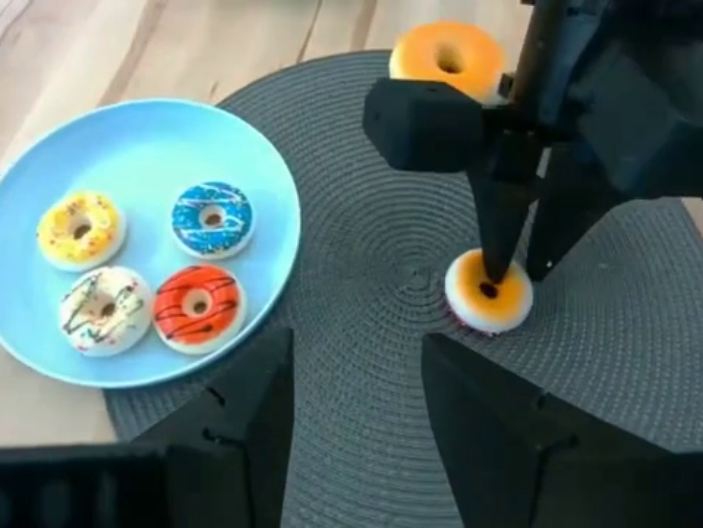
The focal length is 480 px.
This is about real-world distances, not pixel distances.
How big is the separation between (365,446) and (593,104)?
18.5 centimetres

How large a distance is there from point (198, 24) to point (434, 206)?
0.780 ft

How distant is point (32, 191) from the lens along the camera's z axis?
0.926 feet

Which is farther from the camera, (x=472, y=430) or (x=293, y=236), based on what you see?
(x=293, y=236)

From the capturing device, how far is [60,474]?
0.034 m

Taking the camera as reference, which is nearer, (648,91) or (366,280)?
(648,91)

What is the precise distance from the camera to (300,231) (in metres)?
0.294

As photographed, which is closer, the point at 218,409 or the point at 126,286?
the point at 218,409

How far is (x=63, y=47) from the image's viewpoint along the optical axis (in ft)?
1.134

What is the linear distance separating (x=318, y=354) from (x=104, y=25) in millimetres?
310

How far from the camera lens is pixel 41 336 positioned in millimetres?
238

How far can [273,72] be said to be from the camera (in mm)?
350

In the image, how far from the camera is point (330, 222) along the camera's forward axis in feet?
0.981

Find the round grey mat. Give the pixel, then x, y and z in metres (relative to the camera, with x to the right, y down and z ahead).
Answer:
[346, 220], at (-0.004, -0.027, 0.300)

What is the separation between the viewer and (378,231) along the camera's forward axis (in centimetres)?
29.8

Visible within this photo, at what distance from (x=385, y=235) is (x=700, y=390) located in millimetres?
195

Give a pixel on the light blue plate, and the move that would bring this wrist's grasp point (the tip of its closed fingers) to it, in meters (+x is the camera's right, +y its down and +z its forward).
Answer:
(25, 316), offset (-0.180, 0.008, 0.134)

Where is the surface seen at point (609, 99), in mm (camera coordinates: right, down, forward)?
(94, -60, 178)

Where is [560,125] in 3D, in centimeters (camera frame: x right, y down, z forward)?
(8.7, -5.8, 20.4)
